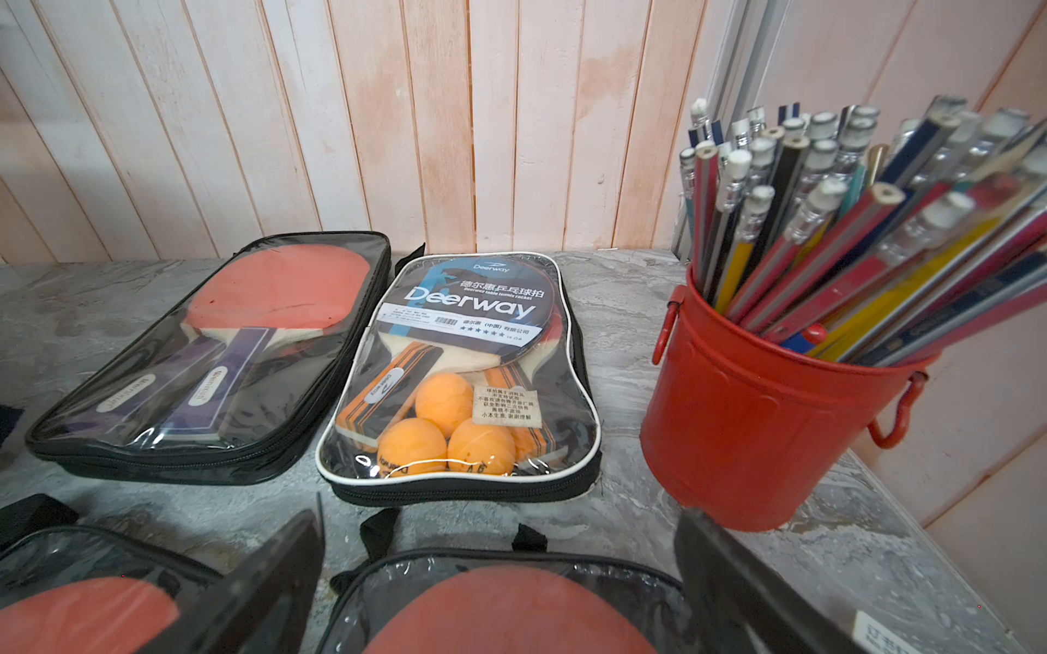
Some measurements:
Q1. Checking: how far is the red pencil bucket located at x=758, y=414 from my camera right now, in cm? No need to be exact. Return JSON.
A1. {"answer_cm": 16}

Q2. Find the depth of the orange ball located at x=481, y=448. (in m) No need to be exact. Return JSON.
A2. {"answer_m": 0.21}

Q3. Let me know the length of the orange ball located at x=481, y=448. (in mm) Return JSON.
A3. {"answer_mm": 39}

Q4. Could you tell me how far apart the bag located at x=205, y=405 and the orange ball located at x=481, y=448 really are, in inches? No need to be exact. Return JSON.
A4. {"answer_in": 7}

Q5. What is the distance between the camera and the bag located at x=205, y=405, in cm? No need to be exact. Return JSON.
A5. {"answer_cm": 24}

